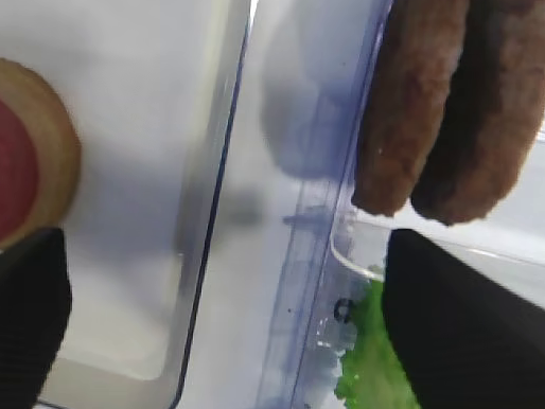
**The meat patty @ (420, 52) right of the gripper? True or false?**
True

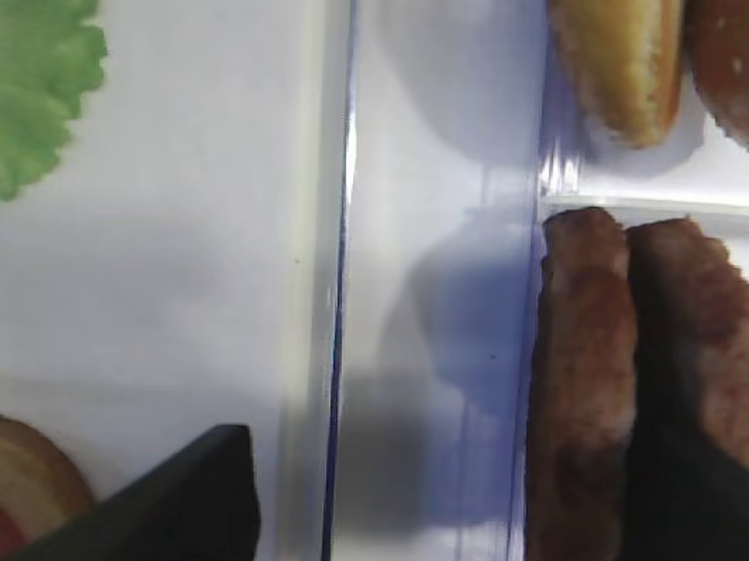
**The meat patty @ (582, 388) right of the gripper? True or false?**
True

